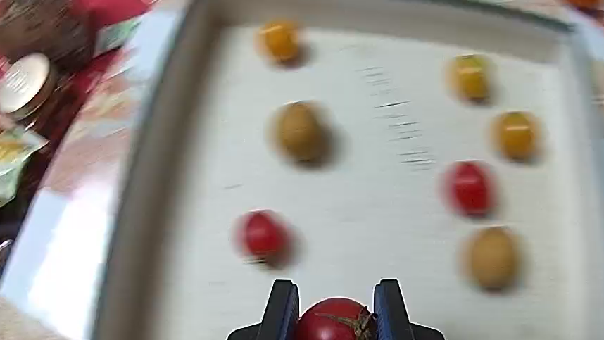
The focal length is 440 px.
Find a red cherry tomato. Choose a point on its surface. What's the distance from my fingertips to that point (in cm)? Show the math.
Where the fingertips would meet: pixel (335, 294), depth ≈ 13.1 cm
Red cherry tomato: pixel (467, 181), depth ≈ 17.8 cm
Ahead = object depth − fingertip depth = 17.8 − 13.1 = 4.7 cm
Right of the fingertips ≈ 5.5 cm
Down from the fingertips ≈ -3.5 cm
Straight-line distance = √(ahead² + right² + down²) = √(4.7² + 5.5² + (-3.5)²) = 8.0 cm
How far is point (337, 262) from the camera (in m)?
0.181
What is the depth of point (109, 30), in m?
0.473
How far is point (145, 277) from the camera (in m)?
0.174
